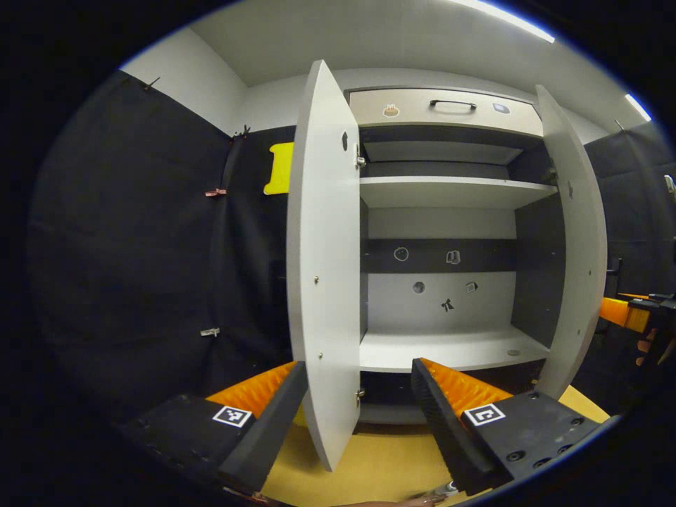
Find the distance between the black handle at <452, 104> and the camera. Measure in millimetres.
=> Roughly 385 mm from the viewpoint.
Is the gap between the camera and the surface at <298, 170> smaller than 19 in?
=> yes
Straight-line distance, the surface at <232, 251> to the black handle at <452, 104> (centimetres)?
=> That's roughly 106.9 cm.
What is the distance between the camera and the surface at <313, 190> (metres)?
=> 0.222 m.
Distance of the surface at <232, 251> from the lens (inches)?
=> It's about 39.4 in away.
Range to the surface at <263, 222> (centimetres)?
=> Roughly 99.9 cm.
